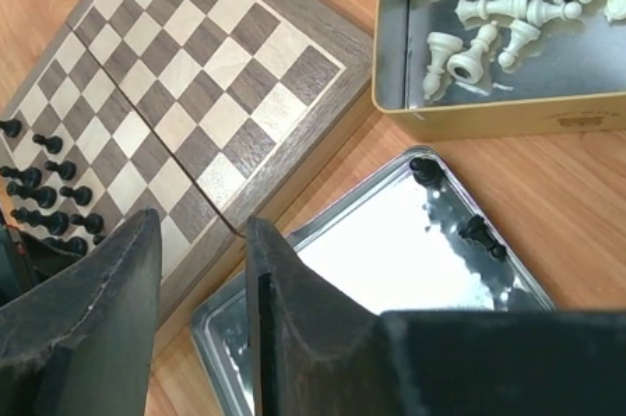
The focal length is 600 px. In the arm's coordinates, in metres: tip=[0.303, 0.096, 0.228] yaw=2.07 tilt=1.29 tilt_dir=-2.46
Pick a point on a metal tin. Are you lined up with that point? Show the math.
Metal tin: at (397, 221)
Where the gripper would land if lowered vertically: (433, 306)
Error right in the picture ≈ -0.014 m
Error up in the picture ≈ 0.047 m
Picture right, in the arm's axes = (cos(yaw), sin(yaw)) = (cos(2.07), sin(2.07)) = (-0.479, 0.878)
Picture up, in the arm's axes = (-sin(yaw), cos(yaw)) = (-0.878, -0.479)
Move = error right × picture right + error up × picture up = -0.014 × (-0.479, 0.878) + 0.047 × (-0.878, -0.479) = (-0.035, -0.035) m
Target = tip + move = (0.303, 0.096) + (-0.035, -0.035) = (0.268, 0.061) m
Distance to move = √((-0.035)² + (-0.035)²) = 0.049 m
Lined up (within 0.02 m)? 0.049 ≥ 0.02, so no
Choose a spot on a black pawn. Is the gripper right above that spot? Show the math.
Black pawn: at (80, 193)
Where the gripper would land if lowered vertically: (433, 306)
Error right in the picture ≈ -0.250 m
Error up in the picture ≈ 0.097 m
Picture right, in the arm's axes = (cos(yaw), sin(yaw)) = (cos(2.07), sin(2.07)) = (-0.479, 0.878)
Picture up, in the arm's axes = (-sin(yaw), cos(yaw)) = (-0.878, -0.479)
Move = error right × picture right + error up × picture up = -0.250 × (-0.479, 0.878) + 0.097 × (-0.878, -0.479) = (0.035, -0.266) m
Target = tip + move = (0.303, 0.096) + (0.035, -0.266) = (0.338, -0.170) m
Distance to move = √(0.035² + (-0.266)²) = 0.268 m
Lined up (within 0.02 m)? 0.268 ≥ 0.02, so no
